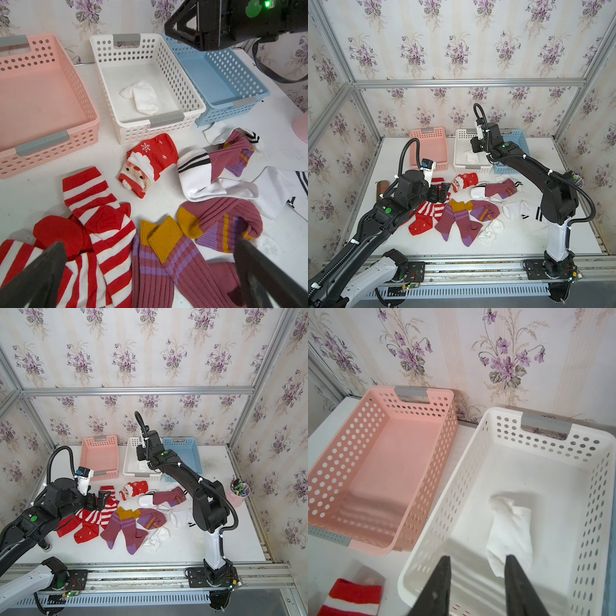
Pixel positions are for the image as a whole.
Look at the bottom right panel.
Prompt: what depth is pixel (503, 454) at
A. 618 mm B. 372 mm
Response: B. 372 mm

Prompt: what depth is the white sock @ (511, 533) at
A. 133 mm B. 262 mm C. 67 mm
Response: B. 262 mm

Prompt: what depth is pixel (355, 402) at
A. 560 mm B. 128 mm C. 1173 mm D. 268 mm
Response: A. 560 mm

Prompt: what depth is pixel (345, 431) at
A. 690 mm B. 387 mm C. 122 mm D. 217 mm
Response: B. 387 mm

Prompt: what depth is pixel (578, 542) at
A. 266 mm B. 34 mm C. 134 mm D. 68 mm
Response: A. 266 mm

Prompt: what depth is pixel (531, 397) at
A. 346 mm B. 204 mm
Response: A. 346 mm

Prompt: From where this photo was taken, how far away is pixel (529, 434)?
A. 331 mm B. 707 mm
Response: A. 331 mm

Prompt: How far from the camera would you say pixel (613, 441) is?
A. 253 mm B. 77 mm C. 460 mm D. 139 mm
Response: A. 253 mm

